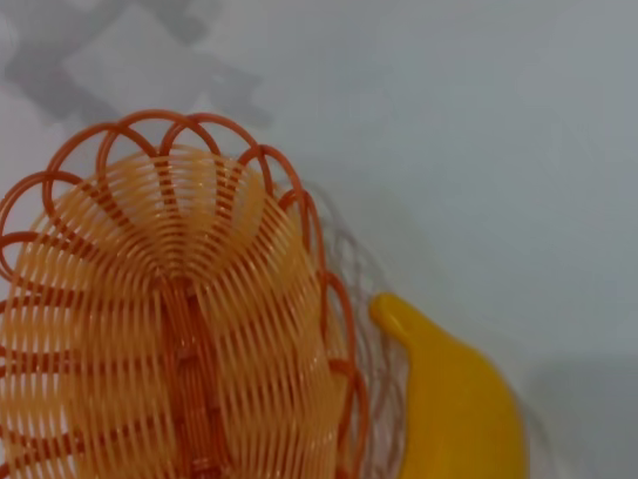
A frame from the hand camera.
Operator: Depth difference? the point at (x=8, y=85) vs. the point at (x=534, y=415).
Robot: 14.1 centimetres
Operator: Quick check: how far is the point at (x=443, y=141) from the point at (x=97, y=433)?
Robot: 18.4 centimetres
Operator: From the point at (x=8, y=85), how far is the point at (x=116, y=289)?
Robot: 17.7 centimetres
